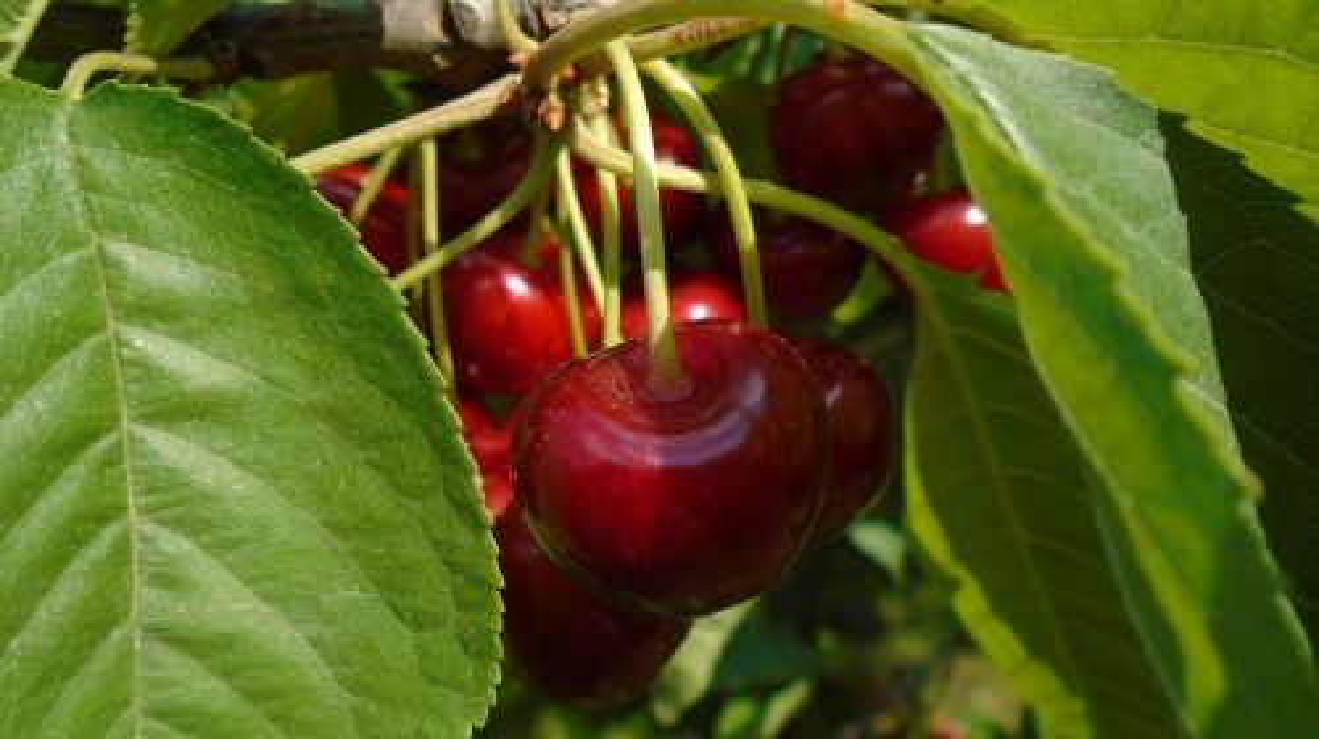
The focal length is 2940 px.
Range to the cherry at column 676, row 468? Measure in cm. 23.2
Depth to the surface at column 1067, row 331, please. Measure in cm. 19.6
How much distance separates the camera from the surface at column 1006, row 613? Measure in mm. 289
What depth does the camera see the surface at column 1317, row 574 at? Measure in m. 0.237
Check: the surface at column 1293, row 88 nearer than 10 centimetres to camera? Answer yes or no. no
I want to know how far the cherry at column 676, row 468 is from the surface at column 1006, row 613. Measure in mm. 68
